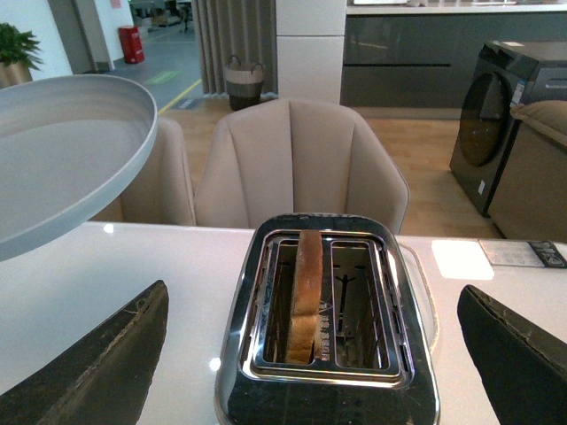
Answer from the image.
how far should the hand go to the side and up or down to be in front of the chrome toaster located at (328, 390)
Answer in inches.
right: 0.8, then down: 5.6
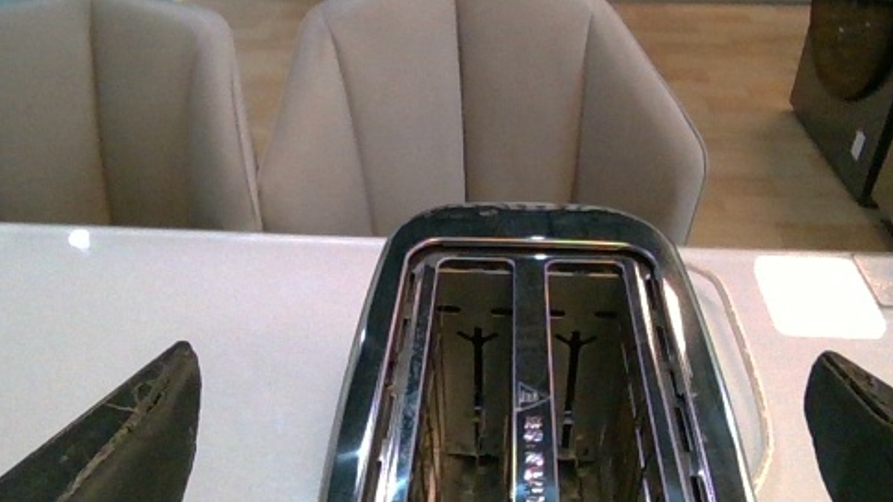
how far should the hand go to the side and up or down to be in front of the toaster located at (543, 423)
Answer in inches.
right: 1.2, then down: 5.6
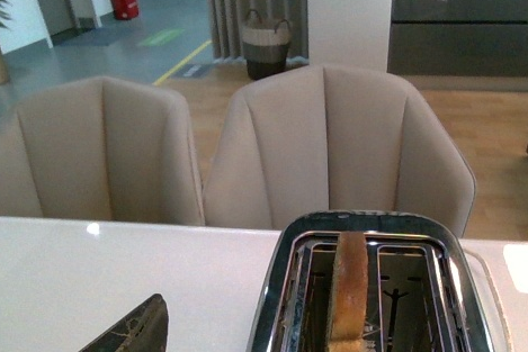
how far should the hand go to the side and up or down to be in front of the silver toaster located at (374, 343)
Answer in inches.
right: 1.2, then down: 5.6
